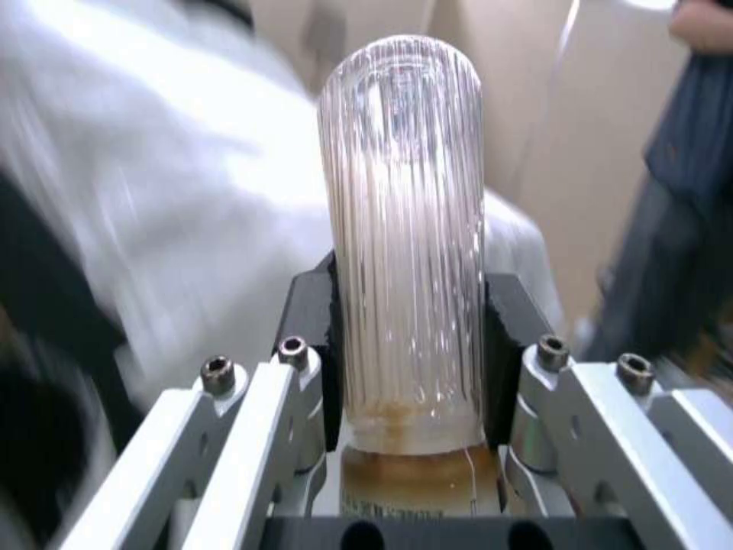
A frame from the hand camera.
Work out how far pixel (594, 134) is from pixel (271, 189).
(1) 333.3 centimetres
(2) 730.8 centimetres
(1) 333.3 centimetres
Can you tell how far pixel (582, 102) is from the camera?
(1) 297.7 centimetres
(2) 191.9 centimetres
(1) 297.7 centimetres
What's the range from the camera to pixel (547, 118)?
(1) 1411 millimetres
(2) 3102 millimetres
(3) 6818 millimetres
(2) 3102 millimetres
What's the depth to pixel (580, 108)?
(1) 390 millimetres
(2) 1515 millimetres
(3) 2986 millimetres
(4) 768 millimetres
(3) 2986 millimetres
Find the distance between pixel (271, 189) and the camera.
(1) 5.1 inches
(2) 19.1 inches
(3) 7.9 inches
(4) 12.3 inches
(4) 12.3 inches
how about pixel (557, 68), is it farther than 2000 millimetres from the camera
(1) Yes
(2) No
(1) Yes
